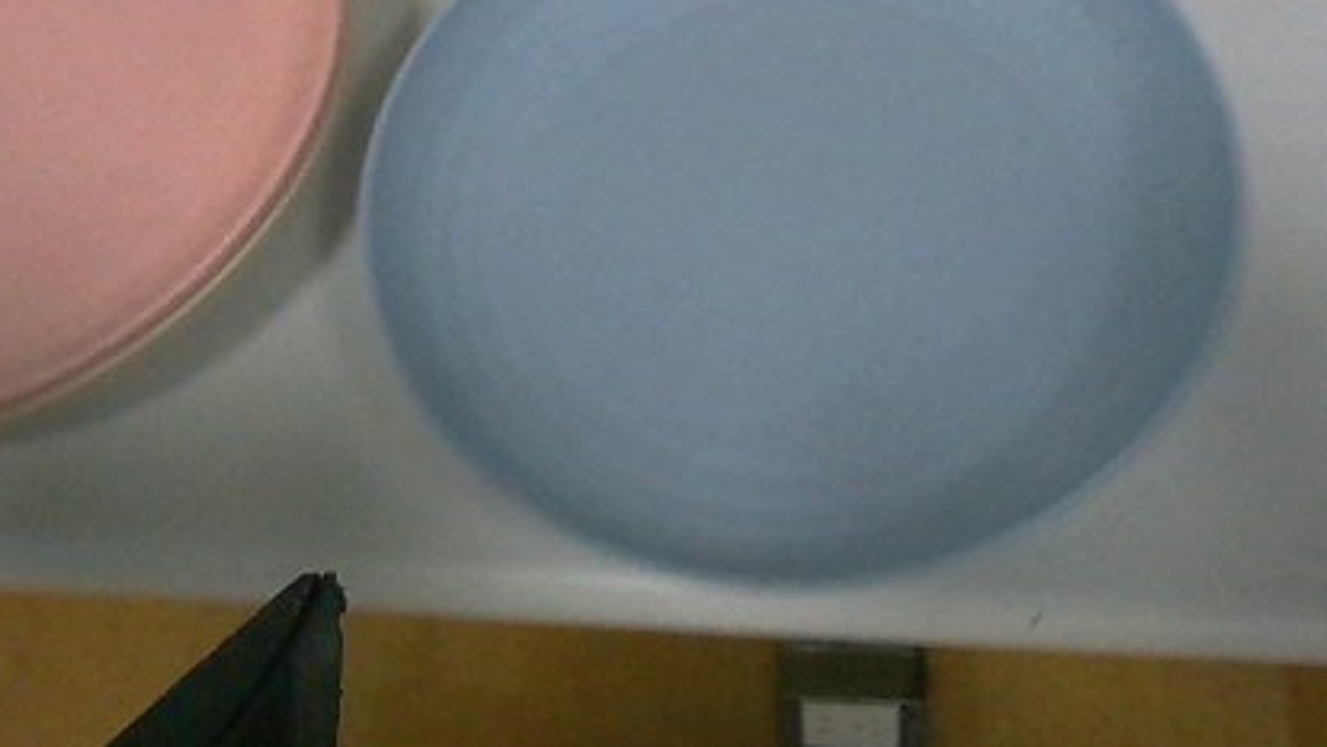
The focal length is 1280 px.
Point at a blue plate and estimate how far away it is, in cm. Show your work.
Pixel: (806, 197)
Opposite edges: (363, 211), (1238, 211)
Apparent size = 1238 - 363 = 875 px
True size: about 22.4 cm
Depth = focal length * true size / apparent size = 1280 * 22.4 / 875 = 32.8 cm
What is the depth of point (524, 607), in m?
0.31
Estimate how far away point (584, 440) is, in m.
0.32
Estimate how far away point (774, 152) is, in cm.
35.8
